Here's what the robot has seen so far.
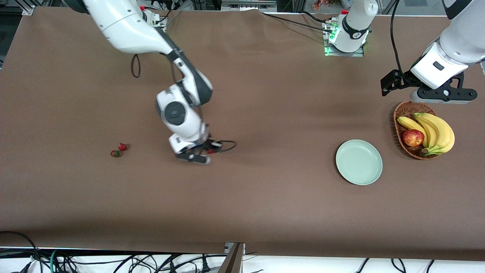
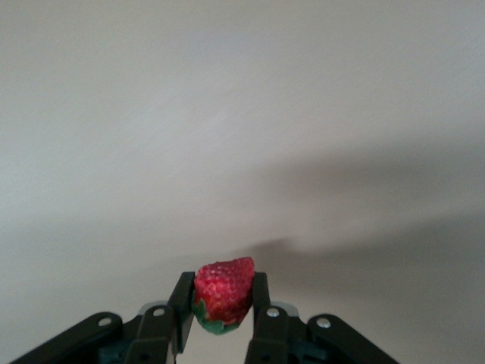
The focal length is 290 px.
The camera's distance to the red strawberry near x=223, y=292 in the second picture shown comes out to 128 mm.
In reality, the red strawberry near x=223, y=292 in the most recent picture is 27 mm wide.
